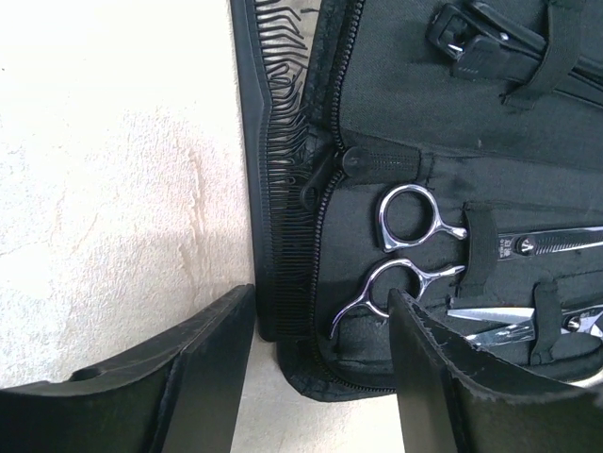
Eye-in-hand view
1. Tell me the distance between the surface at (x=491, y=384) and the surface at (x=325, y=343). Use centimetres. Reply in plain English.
The surface at (x=491, y=384) and the surface at (x=325, y=343) sit about 9.9cm from each other.
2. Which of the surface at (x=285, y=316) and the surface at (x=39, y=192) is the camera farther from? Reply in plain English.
Of the surface at (x=285, y=316) and the surface at (x=39, y=192), the more distant from the viewpoint is the surface at (x=285, y=316).
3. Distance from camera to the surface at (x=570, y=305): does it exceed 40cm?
no
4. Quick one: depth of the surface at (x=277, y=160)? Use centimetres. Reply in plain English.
The camera's distance to the surface at (x=277, y=160) comes out to 14.3cm.
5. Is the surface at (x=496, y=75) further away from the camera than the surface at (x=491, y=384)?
yes
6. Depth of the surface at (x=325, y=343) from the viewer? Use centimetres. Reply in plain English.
The surface at (x=325, y=343) has a depth from the camera of 15.7cm.
